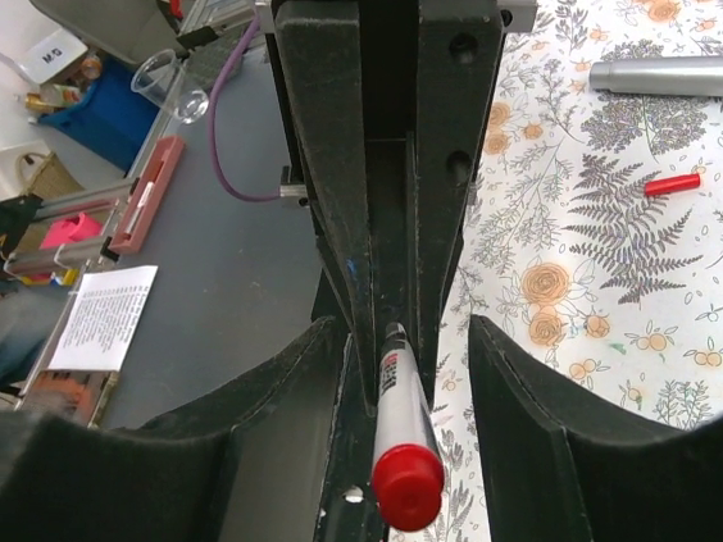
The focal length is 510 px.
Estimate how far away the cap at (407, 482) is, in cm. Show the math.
Physical size ≈ 1.2 cm
Endpoints: (407, 443), (407, 531)
Apparent size = 531 − 443 = 88 px
Distance from the camera = focal length × physical size ÷ apparent size = 510 × 1.2 ÷ 88 = 7.0 cm
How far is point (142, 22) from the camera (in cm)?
203.9
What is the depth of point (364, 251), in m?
0.152
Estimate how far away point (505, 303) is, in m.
0.434
